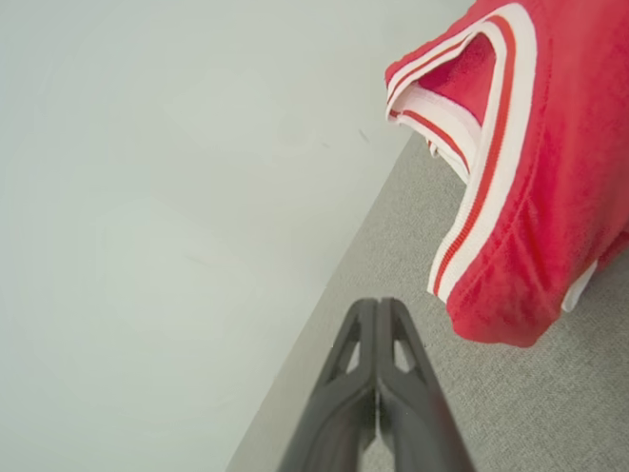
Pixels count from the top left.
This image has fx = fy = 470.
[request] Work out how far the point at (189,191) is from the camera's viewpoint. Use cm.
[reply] around 62.9 cm
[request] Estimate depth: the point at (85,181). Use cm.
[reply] around 62.6 cm
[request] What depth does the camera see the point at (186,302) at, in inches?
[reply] around 28.3 in
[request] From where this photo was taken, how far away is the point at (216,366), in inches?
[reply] around 31.0 in
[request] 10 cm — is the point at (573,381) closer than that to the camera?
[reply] nope
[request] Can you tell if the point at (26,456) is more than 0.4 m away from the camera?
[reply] yep
